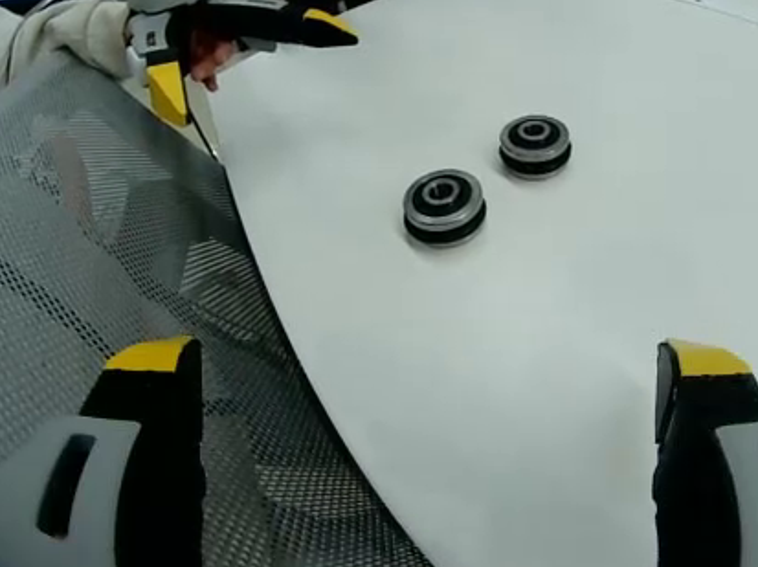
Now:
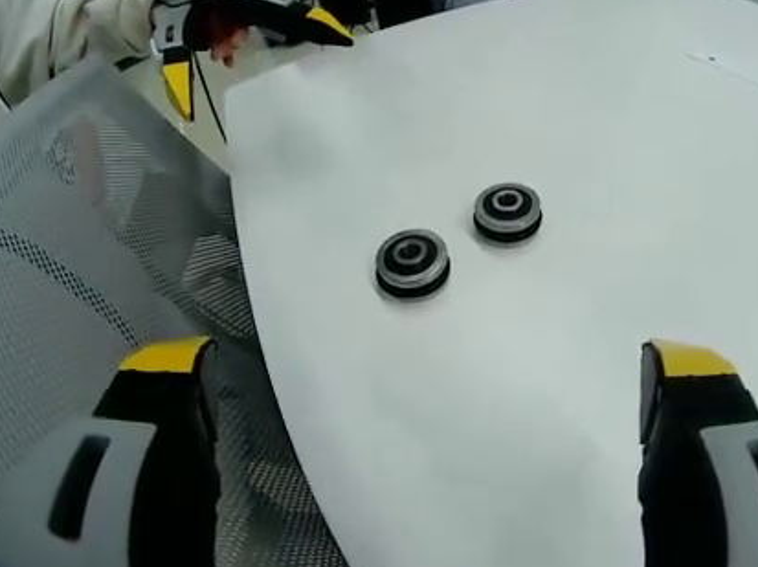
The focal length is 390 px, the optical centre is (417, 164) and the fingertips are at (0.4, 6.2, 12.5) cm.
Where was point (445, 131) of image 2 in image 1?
[450, 81]
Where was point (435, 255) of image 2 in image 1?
[469, 194]
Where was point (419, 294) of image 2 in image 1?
[453, 238]
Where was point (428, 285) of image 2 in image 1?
[463, 226]
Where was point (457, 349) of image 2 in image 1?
[496, 296]
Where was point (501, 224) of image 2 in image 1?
[531, 154]
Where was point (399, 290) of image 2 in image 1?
[431, 235]
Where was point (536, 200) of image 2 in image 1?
[564, 129]
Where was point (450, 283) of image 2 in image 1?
[487, 223]
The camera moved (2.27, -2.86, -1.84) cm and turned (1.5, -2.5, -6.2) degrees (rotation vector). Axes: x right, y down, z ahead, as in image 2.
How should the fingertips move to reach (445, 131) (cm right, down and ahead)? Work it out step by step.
Match in image 1: (450, 81)
Lens distortion: small
With the camera's turn undone = (450, 81) rotated by (-1.5, 2.5, 6.2) degrees = (475, 96)
Disparity in y = 96 − 131 = -35 px
Pixels from centre = 96 − 164 = -68 px
Depth = (focal length × move down − pixels from centre × move ahead) ÷ disparity = (390 × (-2.86) − (-68) × (-1.84)) ÷ (-35) = (-1115.4 − 125.12) ÷ (-35) = -1240.52 ÷ (-35) = 35.4 cm
Right of the camera = (x − centre x) × depth ÷ focal length = (445 − 417) × 35.4 ÷ 390 = 2.5 cm
Down from the camera = (y − centre y) × depth ÷ focal length = (131 − 164) × 35.4 ÷ 390 = -3.0 cm
From the fingertips = (right, down, depth) − fingertips = (2.5, -3.0, 35.4) − (0.4, 6.2, 12.5) = (2.1, -9.2, 22.9) cm
Between the fingers? no
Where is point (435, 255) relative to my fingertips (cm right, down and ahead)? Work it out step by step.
Match in image 1: (469, 194)
Lens distortion: small
With the camera's turn undone = (469, 194) rotated by (-1.5, 2.5, 6.2) degrees = (482, 211)
Disparity in x = 482 − 435 = 47 px
Pixels from centre = 482 − 417 = 65 px
Depth = (focal length × move right − pixels from centre × move ahead) ÷ disparity = (390 × 2.27 − 65 × (-1.84)) ÷ 47 = (885.3 − (-119.6)) ÷ 47 = 1004.9 ÷ 47 = 21.4 cm
Right of the camera = (x − centre x) × depth ÷ focal length = (435 − 417) × 21.4 ÷ 390 = 1.0 cm
Down from the camera = (y − centre y) × depth ÷ focal length = (255 − 164) × 21.4 ÷ 390 = 5.0 cm
From the fingertips = (right, down, depth) − fingertips = (1.0, 5.0, 21.4) − (0.4, 6.2, 12.5) = (0.6, -1.2, 8.9) cm
Between the fingers? no
